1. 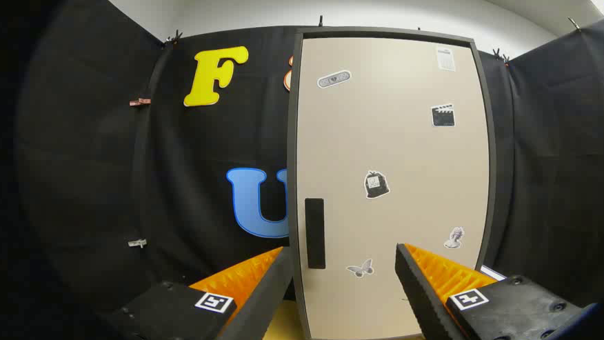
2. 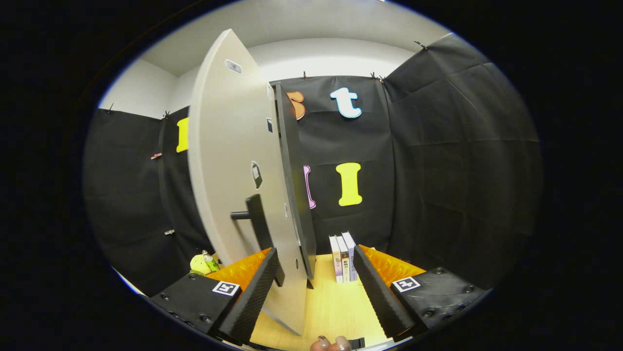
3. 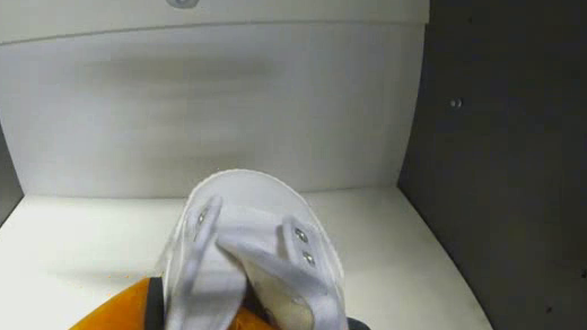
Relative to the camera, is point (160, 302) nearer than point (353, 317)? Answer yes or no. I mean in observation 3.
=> yes
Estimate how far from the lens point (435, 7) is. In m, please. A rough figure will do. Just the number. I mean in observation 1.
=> 0.80
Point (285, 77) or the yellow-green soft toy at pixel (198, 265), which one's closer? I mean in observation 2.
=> yellow-green soft toy at pixel (198, 265)
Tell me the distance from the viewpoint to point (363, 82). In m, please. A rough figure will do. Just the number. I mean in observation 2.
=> 0.89
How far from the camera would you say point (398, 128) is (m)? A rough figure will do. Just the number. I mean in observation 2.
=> 0.86
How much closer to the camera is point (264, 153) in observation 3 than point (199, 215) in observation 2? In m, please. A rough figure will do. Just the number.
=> 0.57
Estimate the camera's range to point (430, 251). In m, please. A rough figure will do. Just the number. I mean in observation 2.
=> 0.66
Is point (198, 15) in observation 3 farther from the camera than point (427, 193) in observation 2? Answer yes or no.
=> no
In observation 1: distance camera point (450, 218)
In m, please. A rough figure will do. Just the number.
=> 0.32
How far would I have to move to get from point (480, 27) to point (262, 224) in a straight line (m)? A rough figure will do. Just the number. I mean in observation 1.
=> 1.69
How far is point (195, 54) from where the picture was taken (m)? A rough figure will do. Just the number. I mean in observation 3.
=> 0.24
